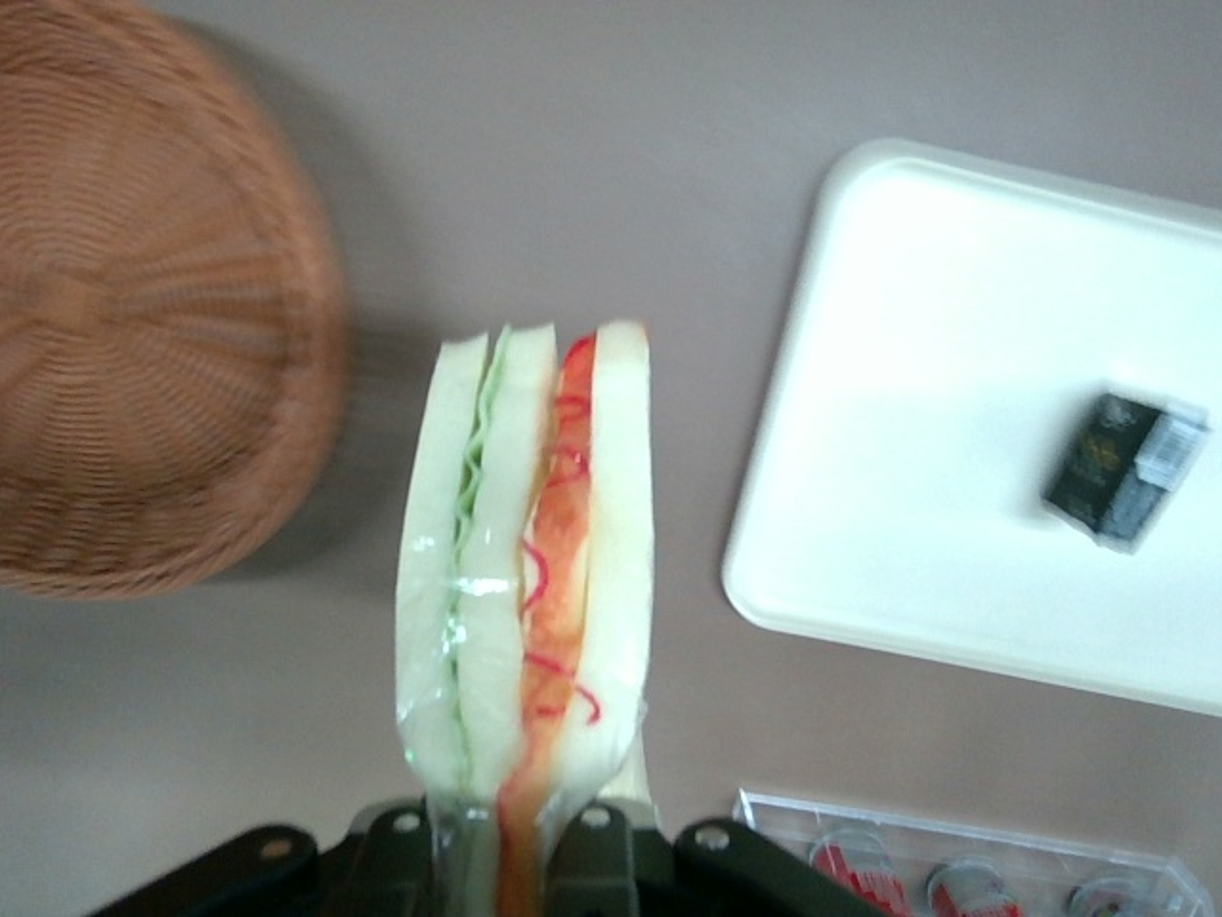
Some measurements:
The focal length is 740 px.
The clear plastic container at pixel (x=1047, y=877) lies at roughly 0.501 m from the camera.
